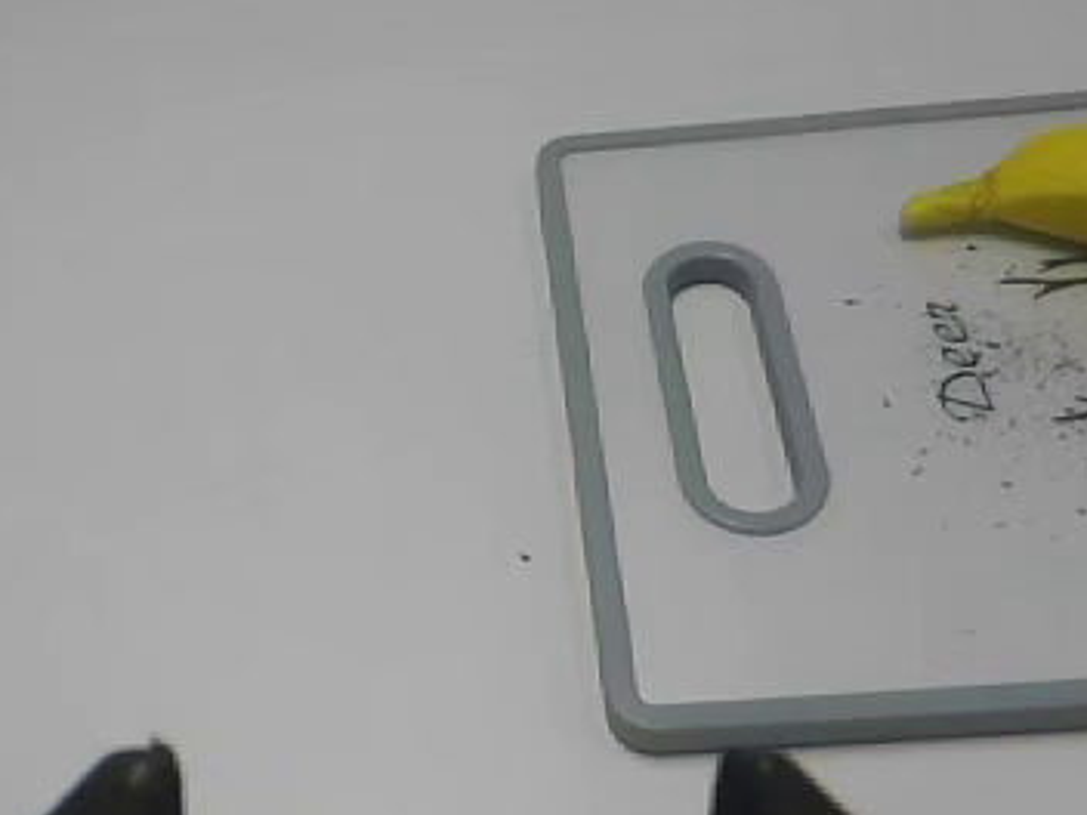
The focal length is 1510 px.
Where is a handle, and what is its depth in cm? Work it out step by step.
Location: (693, 267)
Edge pixels: (664, 407), (802, 370)
Span in the image = √((802 - 664)² + (407 - 370)²) = 143 px
Physical span ≈ 4.2 cm
Distance from the camera = focal length × physical span / span in the image = 1510 × 4.2 / 143 = 44.3 cm
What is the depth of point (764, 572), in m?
0.40
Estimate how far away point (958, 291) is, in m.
0.46
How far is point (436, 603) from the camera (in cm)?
40.4
